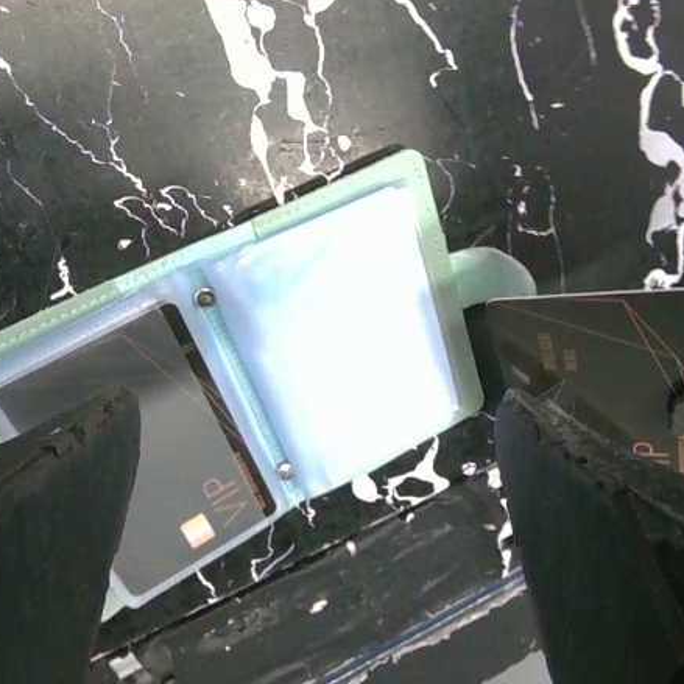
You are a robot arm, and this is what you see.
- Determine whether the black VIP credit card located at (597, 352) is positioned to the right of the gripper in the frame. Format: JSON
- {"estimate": true}
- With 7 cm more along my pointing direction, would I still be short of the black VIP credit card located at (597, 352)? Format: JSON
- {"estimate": false}
